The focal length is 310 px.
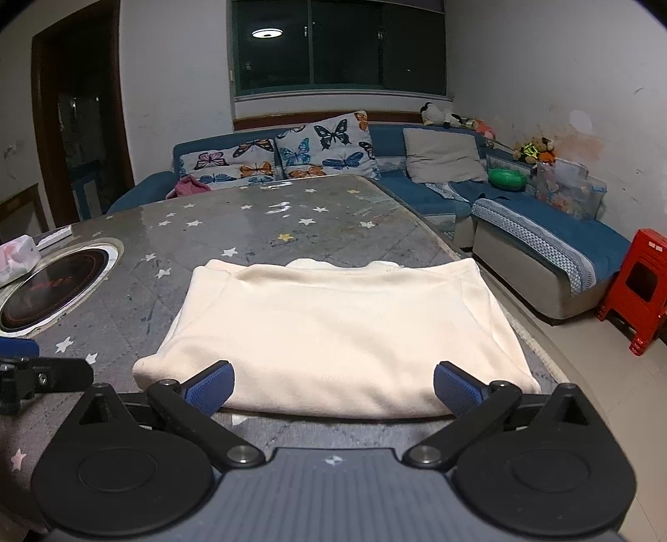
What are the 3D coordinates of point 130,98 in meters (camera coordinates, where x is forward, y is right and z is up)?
(1.477, -1.407, 1.313)

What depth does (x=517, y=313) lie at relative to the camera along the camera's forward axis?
255 millimetres

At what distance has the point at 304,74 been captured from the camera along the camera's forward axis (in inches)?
89.85

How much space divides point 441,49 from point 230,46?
82.10 inches

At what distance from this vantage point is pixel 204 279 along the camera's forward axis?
0.26 metres

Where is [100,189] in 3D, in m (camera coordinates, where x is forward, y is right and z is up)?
(2.713, -2.739, 1.166)

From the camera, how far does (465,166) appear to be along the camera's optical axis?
191.9 cm

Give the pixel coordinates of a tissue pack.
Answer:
(19, 259)

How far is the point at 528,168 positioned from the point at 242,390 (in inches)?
86.05

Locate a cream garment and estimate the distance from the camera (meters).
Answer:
(334, 329), 0.217 meters

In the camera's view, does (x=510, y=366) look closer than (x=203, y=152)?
Yes

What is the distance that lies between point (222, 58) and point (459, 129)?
5.993 ft

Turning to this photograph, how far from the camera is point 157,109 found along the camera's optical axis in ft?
5.22

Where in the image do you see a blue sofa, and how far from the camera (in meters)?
[436,199], 1.594 meters

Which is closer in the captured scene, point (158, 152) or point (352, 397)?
point (352, 397)

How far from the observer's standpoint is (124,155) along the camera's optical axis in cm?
167.7

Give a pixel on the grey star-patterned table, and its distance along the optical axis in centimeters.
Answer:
[250, 225], 44.6 centimeters

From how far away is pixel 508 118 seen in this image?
1.91 m

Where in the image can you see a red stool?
[642,288]

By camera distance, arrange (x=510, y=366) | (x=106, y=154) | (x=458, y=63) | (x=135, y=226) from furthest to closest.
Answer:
(x=106, y=154) → (x=458, y=63) → (x=135, y=226) → (x=510, y=366)

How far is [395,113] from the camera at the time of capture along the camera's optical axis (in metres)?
2.15

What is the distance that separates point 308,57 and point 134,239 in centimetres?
265.1
